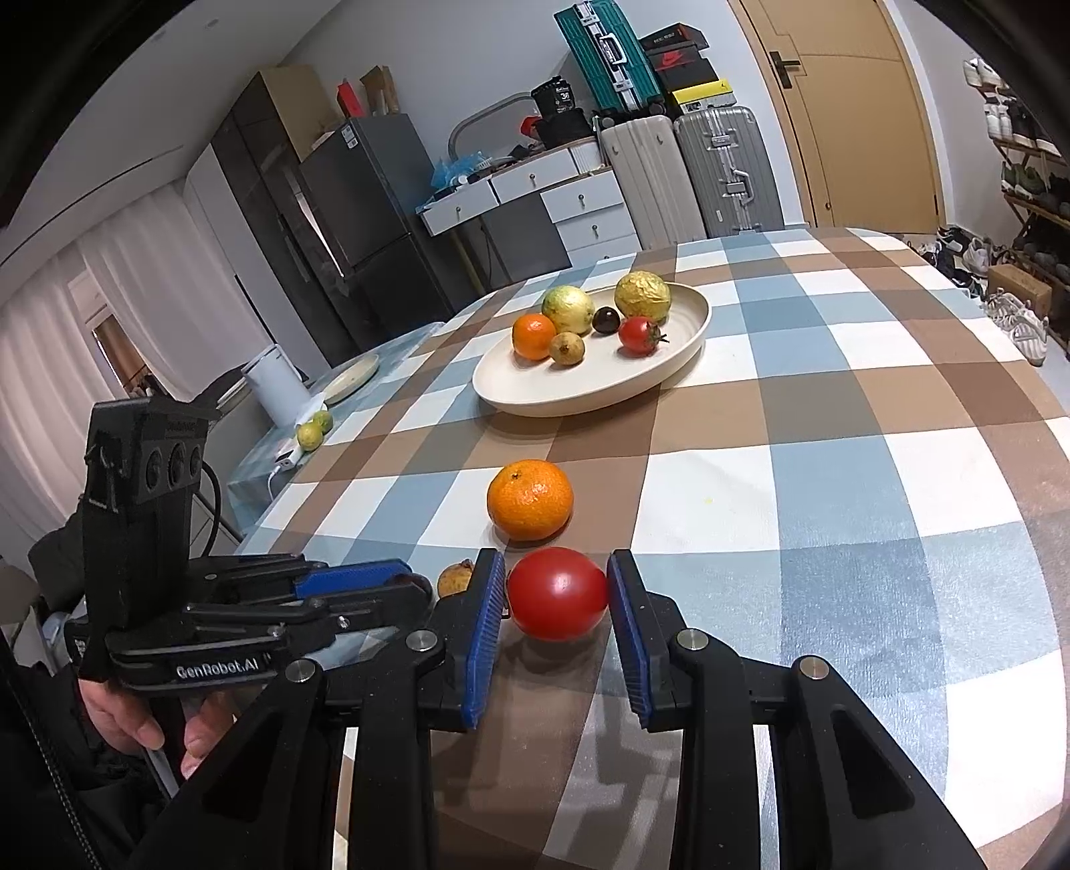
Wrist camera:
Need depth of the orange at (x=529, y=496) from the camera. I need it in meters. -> roughly 0.187 m
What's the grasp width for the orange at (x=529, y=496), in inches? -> roughly 1.6 in
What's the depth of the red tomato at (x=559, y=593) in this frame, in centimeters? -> roughly 11.8 cm
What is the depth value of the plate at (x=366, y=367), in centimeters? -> roughly 96.1 cm
